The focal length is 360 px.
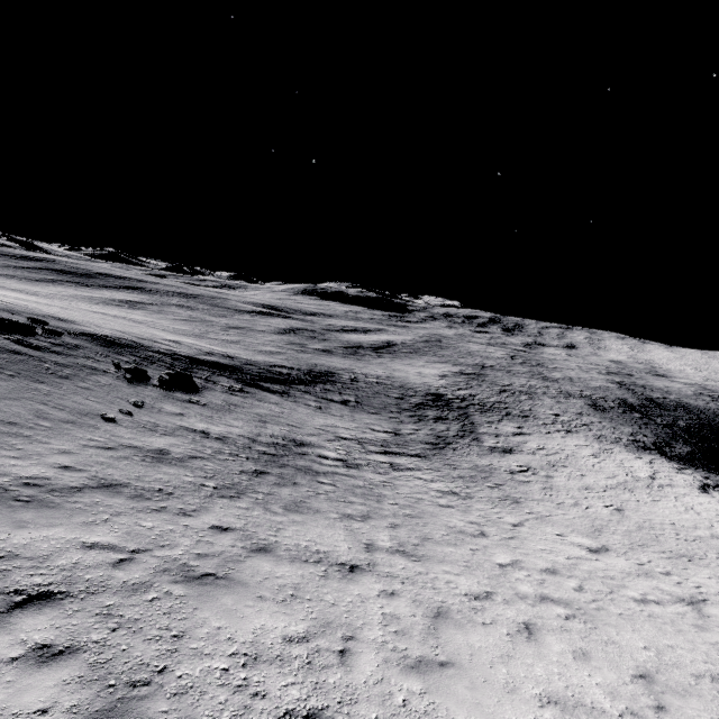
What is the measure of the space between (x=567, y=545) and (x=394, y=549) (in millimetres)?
8253

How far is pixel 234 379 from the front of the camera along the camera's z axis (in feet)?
92.4

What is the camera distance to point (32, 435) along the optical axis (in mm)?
10055

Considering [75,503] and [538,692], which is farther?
[75,503]

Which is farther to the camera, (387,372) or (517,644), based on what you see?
(387,372)

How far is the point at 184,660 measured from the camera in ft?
16.0

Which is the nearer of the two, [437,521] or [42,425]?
[42,425]

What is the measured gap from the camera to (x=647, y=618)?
9.74 metres

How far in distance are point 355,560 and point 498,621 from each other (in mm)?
3478

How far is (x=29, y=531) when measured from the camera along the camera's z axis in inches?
249

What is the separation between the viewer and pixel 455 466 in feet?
75.2

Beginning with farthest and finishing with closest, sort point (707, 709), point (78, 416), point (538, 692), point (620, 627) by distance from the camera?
point (78, 416) > point (620, 627) > point (707, 709) > point (538, 692)

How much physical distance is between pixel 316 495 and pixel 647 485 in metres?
24.1

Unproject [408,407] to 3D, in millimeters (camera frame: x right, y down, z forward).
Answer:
(4830, 4719, 35531)

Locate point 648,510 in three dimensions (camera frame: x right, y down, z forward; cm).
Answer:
(1616, 844, 2008)

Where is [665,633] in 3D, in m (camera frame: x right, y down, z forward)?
(7.80, 6.97, 9.16)

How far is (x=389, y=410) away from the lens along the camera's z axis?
108 feet

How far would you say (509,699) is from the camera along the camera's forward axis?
5832 millimetres

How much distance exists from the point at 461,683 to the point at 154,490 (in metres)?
8.03

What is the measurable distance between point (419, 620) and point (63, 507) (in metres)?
7.63

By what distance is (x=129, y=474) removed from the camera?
9766 millimetres

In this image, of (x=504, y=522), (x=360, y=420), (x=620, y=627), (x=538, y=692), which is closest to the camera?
(x=538, y=692)

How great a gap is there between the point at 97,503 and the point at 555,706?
9.54 m
